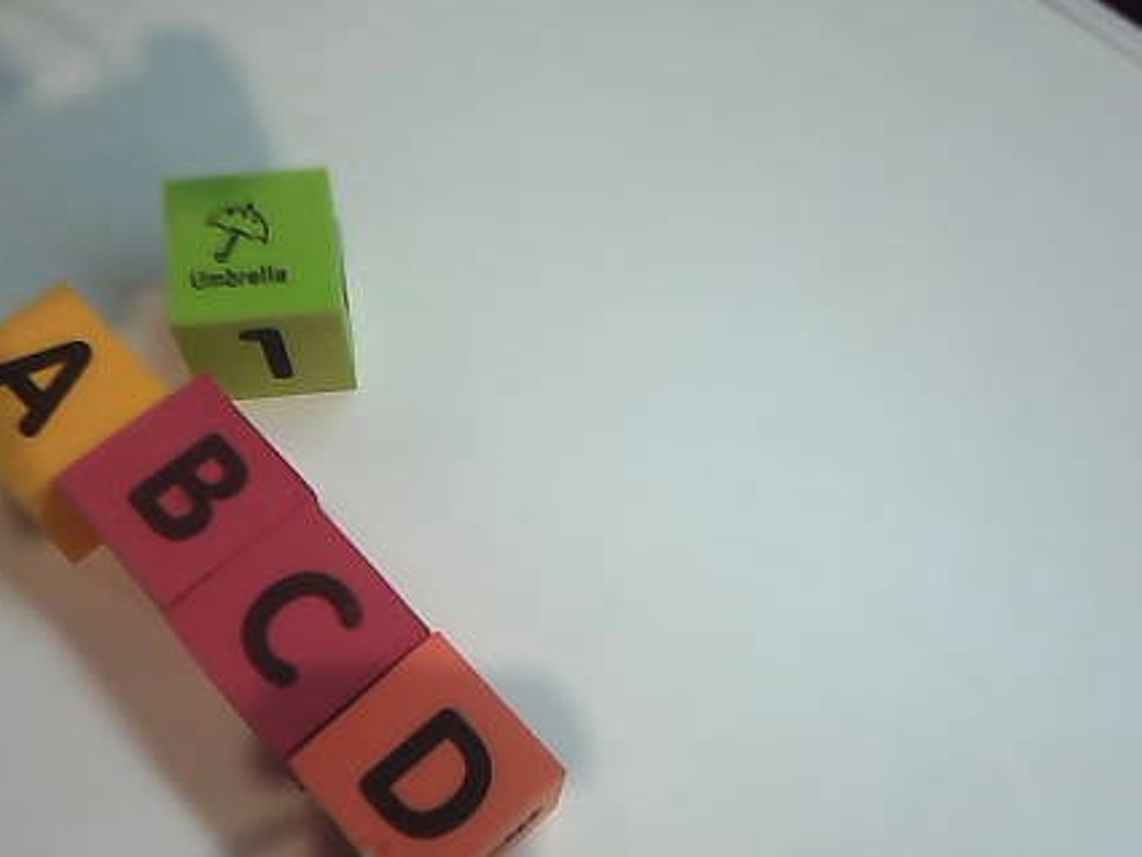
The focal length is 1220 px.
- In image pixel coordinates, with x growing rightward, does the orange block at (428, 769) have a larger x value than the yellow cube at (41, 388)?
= yes
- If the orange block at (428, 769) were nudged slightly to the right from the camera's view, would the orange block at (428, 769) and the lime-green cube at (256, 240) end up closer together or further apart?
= further apart
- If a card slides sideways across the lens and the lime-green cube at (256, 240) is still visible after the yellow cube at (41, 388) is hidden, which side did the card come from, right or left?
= left
